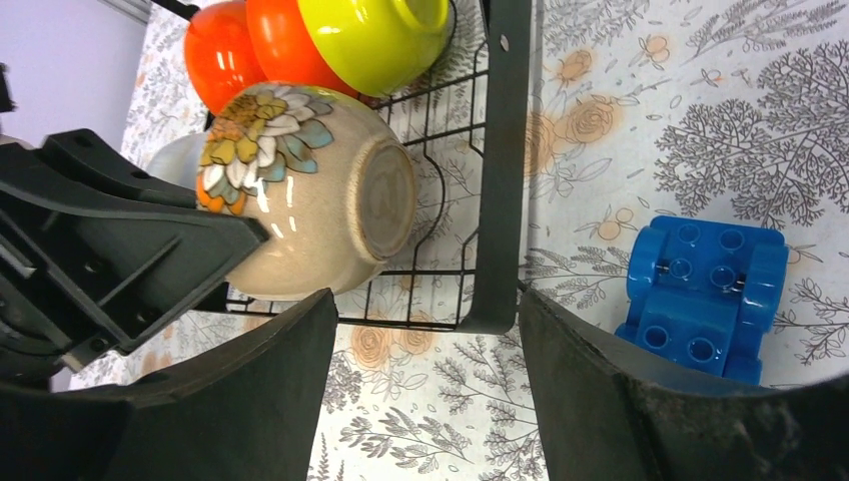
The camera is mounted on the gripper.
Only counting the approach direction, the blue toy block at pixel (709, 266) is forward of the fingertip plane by 3 centimeters.
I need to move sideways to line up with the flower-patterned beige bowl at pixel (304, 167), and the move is 5 centimeters to the left.
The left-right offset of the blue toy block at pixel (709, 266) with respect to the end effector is 12 centimeters to the right.
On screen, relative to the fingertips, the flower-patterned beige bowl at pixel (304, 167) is higher.
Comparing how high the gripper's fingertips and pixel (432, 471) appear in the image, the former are higher.
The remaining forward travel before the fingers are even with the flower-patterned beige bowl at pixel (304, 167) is 5 centimeters.
